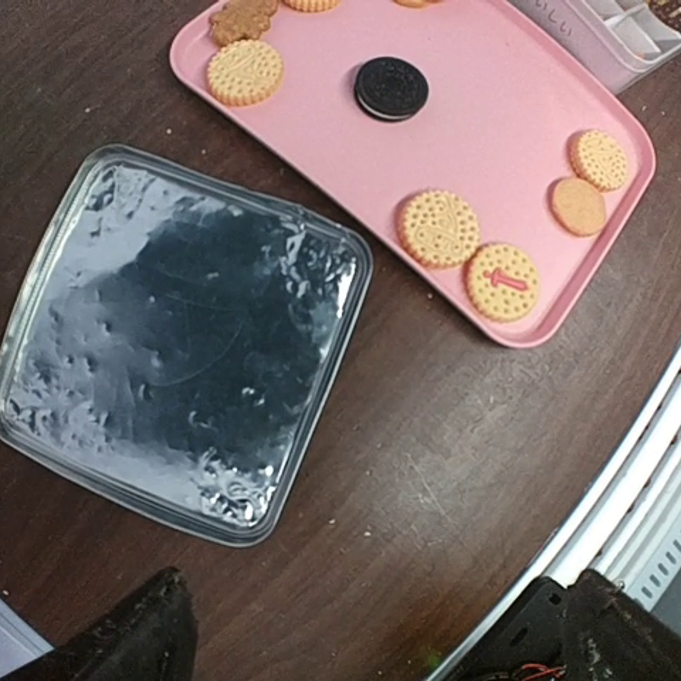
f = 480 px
Input: Must the jaws be moved left so they line up with the pink arrow? Answer yes or no.
Output: no
Input: gripper-frame offset to the pink tray near 511,98 in centimetres?
Output: right by 9 cm, up by 13 cm, forward by 28 cm
Input: Figure out whether the crinkled silver tray near 186,311 lies left or right of the hand.
Output: left
Input: Along the line the hand is pointing, how far ahead of the fingertips does the pink arrow lie in centimetres?
Output: 21 cm
Input: How far apart are the jaw tips and the black sandwich cookie in centimetres?
Output: 28 cm
Input: If we only count the gripper's forward direction, how far is the crinkled silver tray near 186,311 from the fingertips in centimetres?
Output: 17 cm
